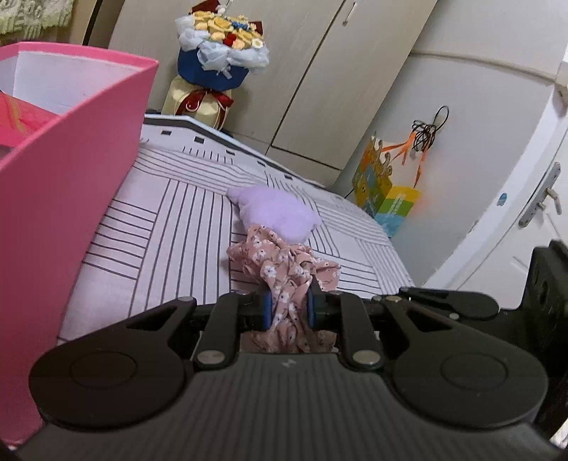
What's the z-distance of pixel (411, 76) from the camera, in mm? 866 millimeters.
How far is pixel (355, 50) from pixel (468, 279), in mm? I get 858 millimeters.
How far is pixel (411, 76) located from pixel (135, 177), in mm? Looks like 1051 millimeters.
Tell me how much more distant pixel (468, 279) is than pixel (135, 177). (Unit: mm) by 379 millimeters
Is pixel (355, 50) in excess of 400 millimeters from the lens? yes
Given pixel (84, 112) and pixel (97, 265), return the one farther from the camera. Pixel (97, 265), it's more distant.
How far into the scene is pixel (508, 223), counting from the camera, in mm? It's about 515 millimeters away.
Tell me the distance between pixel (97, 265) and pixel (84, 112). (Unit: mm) Looks like 108 millimeters.
